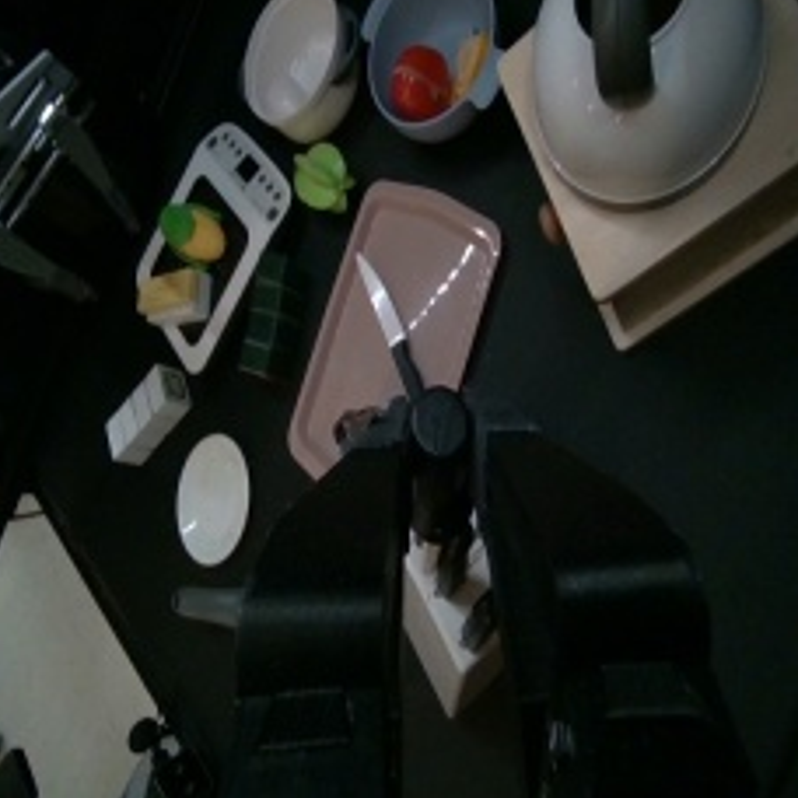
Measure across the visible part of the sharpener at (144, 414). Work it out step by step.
Physical span ≈ 5.4 cm
Edge pixels: (126, 399), (166, 432)
Apparent span = √((166 − 126)² + (432 − 399)²) = 52 px
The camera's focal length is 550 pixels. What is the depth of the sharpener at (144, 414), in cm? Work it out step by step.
Depth = focal length × physical span ÷ apparent span = 550 × 5.4 ÷ 52 = 57.1 cm
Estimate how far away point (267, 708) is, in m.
0.07
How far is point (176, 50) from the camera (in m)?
0.72
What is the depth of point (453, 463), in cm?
12.3
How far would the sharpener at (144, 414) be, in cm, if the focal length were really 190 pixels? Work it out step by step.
Depth = focal length × physical span ÷ apparent span = 190 × 5.4 ÷ 52 = 19.7 cm
